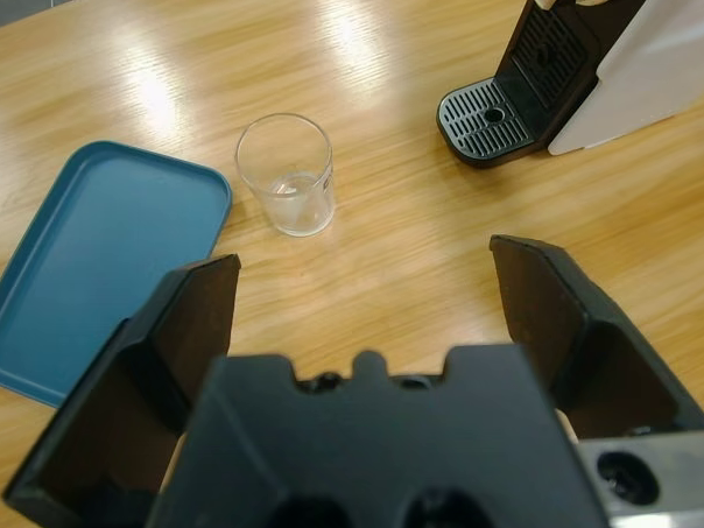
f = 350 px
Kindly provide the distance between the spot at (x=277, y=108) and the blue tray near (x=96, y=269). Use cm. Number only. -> 23.8
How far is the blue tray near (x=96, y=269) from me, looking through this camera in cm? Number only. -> 32.4
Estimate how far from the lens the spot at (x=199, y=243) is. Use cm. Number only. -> 33.1
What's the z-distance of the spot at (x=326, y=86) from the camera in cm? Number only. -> 38.6
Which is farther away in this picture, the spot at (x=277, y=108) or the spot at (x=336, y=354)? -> spot at (x=277, y=108)
